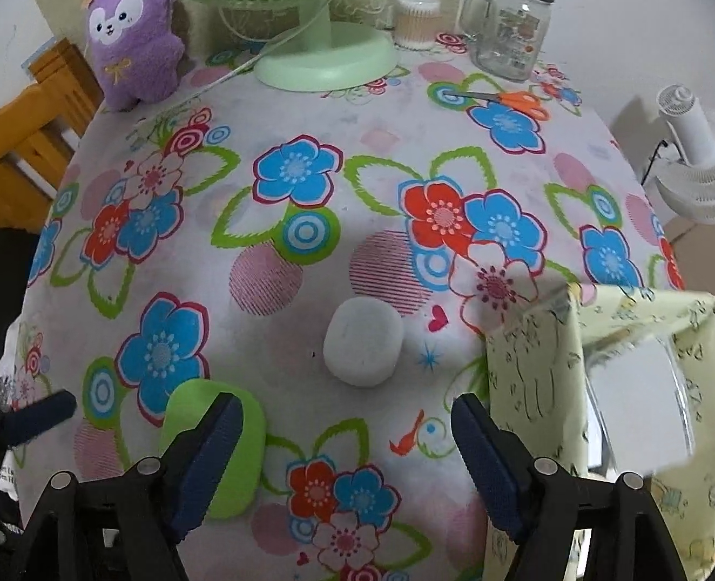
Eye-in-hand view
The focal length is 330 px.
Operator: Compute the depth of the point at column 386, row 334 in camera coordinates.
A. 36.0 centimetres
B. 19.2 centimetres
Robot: B
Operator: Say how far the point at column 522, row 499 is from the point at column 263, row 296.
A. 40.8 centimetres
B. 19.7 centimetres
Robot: B
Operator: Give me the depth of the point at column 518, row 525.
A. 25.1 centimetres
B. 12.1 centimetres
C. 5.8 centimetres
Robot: C
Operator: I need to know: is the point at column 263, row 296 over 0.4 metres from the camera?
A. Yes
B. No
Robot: B
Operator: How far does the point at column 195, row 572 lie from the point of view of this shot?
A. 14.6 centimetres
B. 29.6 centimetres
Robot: A
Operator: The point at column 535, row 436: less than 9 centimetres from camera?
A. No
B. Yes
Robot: A
